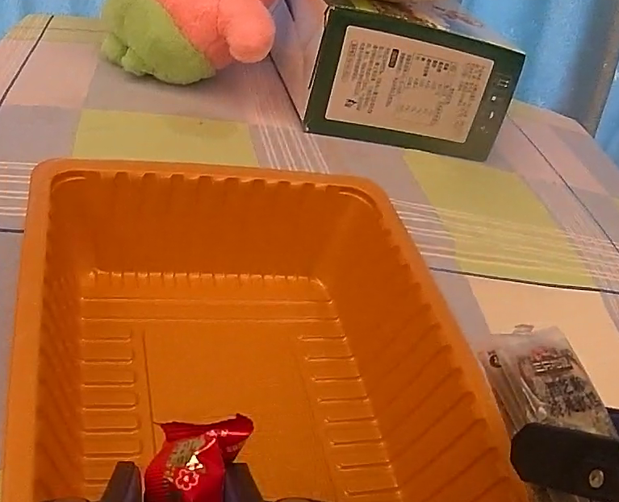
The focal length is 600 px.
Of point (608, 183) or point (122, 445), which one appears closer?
point (122, 445)

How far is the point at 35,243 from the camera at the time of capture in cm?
26.4

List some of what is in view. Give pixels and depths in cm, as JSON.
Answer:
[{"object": "orange tray", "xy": [40, 337], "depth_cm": 22.5}, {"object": "red candy", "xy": [194, 487], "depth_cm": 13.4}]

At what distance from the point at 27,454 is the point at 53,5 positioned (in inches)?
35.04

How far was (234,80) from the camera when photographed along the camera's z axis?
0.61 m

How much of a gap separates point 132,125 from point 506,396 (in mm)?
396

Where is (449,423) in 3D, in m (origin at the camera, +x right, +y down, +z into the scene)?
(0.070, 0.080, 0.278)

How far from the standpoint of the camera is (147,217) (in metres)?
0.34

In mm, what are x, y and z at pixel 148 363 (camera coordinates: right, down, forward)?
(-85, 59, 307)

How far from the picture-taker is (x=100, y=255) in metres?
0.34

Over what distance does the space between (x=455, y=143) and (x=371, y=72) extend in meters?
0.12

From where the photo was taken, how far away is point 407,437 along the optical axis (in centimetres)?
29.9

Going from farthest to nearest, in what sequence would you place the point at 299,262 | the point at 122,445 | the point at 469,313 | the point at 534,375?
1. the point at 469,313
2. the point at 299,262
3. the point at 122,445
4. the point at 534,375

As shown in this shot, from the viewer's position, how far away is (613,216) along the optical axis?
2.058ft

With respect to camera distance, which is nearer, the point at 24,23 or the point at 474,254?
the point at 474,254

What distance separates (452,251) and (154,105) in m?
0.29

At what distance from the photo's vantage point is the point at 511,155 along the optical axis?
655 millimetres

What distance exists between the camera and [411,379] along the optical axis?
30.9cm
